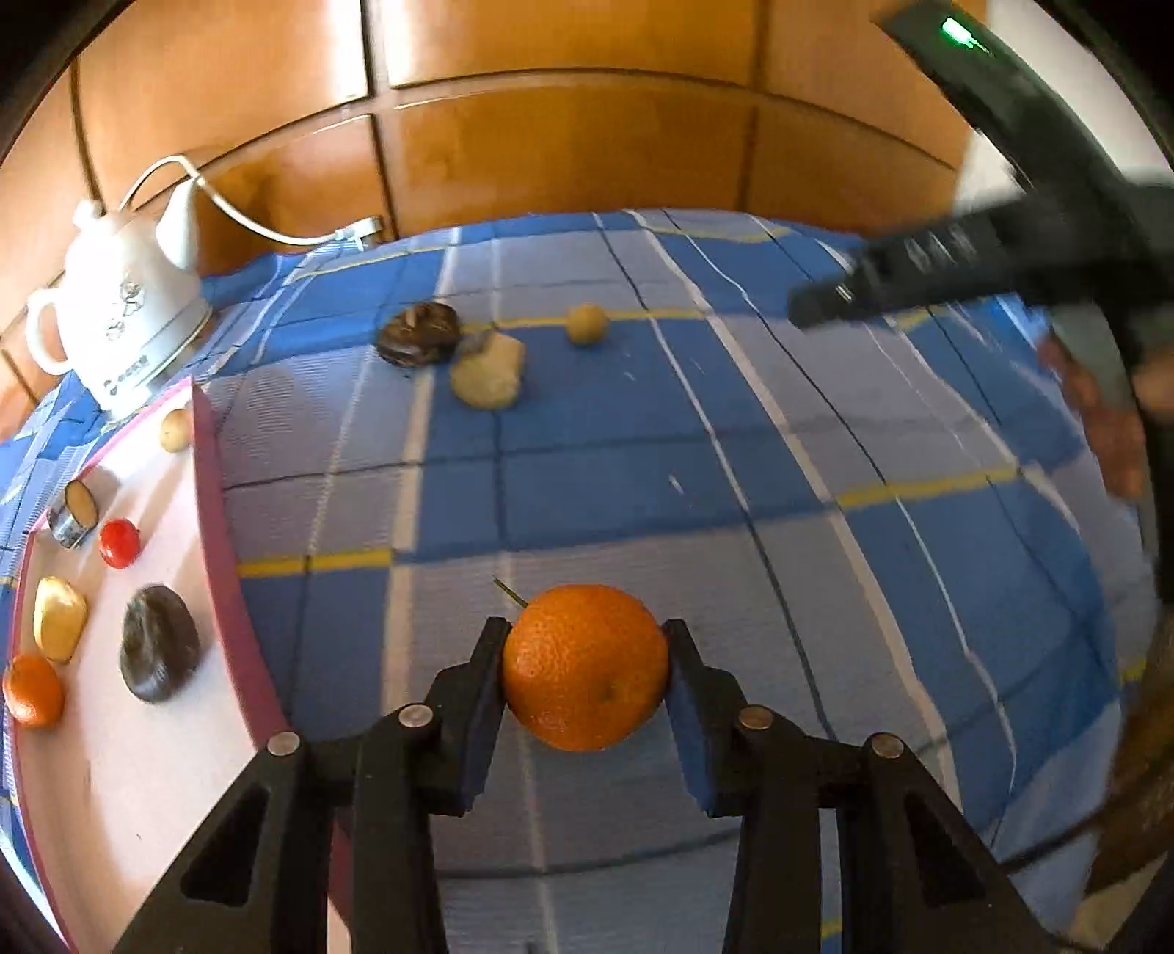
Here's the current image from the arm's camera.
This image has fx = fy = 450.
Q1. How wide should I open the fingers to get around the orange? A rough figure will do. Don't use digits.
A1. thirty-seven millimetres

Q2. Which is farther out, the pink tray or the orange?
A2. the pink tray

